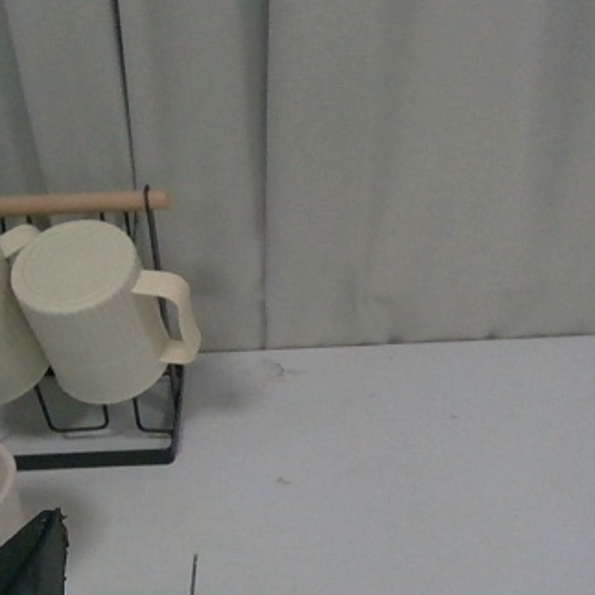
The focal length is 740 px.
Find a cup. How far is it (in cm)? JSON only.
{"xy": [85, 293], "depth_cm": 41.8}
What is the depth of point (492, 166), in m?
0.551
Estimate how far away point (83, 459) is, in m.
0.521
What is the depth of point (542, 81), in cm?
51.6
